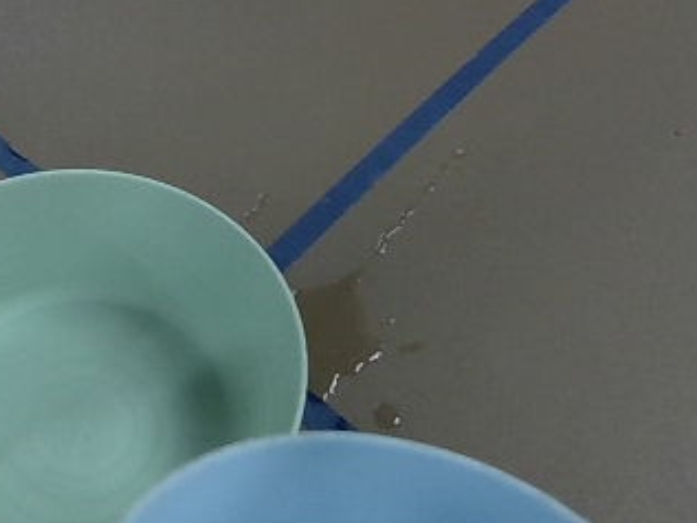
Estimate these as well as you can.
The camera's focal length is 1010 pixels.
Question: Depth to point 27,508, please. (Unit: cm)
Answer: 27.4 cm.

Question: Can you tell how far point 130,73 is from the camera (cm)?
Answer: 37.5 cm.

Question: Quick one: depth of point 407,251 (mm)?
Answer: 347 mm.

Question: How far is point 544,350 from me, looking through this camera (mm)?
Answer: 333 mm.

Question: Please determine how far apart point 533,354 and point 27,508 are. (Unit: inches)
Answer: 6.4 in.

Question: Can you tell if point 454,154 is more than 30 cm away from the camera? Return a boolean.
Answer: True

